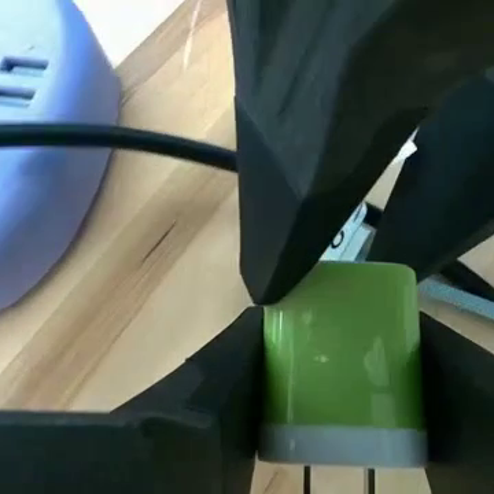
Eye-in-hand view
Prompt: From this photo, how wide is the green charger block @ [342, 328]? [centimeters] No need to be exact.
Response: 3 centimeters

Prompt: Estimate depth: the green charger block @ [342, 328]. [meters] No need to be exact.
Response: 0.09 meters

